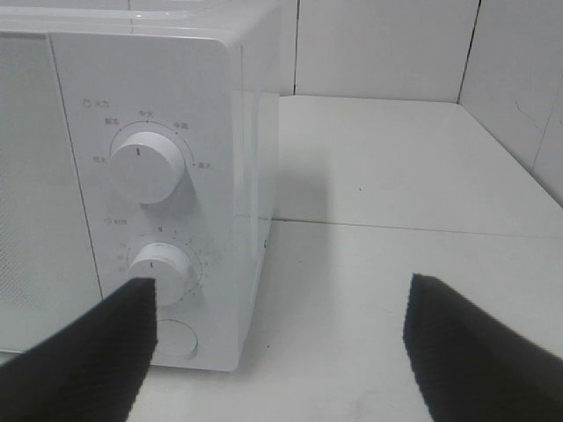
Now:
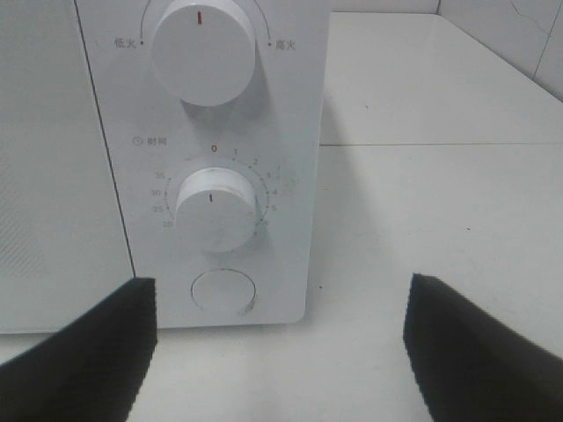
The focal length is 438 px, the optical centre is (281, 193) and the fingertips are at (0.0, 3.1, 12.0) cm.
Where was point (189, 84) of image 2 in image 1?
[133, 189]
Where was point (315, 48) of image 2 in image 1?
[224, 167]
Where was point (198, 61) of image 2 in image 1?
[138, 176]
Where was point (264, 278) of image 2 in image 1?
[203, 331]
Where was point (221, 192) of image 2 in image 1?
[158, 261]
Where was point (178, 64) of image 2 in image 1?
[125, 177]
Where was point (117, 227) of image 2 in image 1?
[94, 280]
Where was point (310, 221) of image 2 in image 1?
[234, 287]
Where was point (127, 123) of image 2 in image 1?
[101, 208]
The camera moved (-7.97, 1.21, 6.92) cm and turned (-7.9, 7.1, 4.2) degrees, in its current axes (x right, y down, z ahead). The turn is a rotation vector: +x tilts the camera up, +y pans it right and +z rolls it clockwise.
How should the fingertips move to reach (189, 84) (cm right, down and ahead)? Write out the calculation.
Match in image 1: (133, 189)
Lens distortion: small
Without the rotation = (133, 189) rotated by (7.9, -7.1, -4.2) degrees = (66, 140)
Shift in x = 66 - 189 = -123 px
Pixels from centre = 66 - 281 = -215 px
Depth = (focal length · move right - pixels from centre · move ahead) / shift = (438 · (-7.97) - (-215) · 6.92) / (-123) = (-3490.86 - (-1487.8)) / (-123) = -2003.06 / (-123) = 16.3 cm
Right of the camera = (x - centre x) · depth / focal length = (189 - 281) · 16.3 / 438 = -3.4 cm
Down from the camera = (y - centre y) · depth / focal length = (84 - 193) · 16.3 / 438 = -4.1 cm
Offset = (right, down, depth) - fingertips = (-3.4, -4.1, 16.3) - (0.0, 3.1, 12.0) = (-3.4, -7.2, 4.3) cm
Would closing now pinch that exact spot? no
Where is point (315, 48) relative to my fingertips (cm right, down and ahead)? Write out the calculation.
Match in image 1: (224, 167)
Lens distortion: small
Without the rotation = (224, 167) rotated by (7.9, -7.1, -4.2) degrees = (162, 111)
Shift in x = 162 - 315 = -153 px
Pixels from centre = 162 - 281 = -119 px
Depth = (focal length · move right - pixels from centre · move ahead) / shift = (438 · (-7.97) - (-119) · 6.92) / (-153) = (-3490.86 - (-823.48)) / (-153) = -2667.38 / (-153) = 17.4 cm
Right of the camera = (x - centre x) · depth / focal length = (315 - 281) · 17.4 / 438 = 1.4 cm
Down from the camera = (y - centre y) · depth / focal length = (48 - 193) · 17.4 / 438 = -5.8 cm
Offset = (right, down, depth) - fingertips = (1.4, -5.8, 17.4) - (0.0, 3.1, 12.0) = (1.4, -8.9, 5.4) cm
Would closing now pinch that exact spot? no
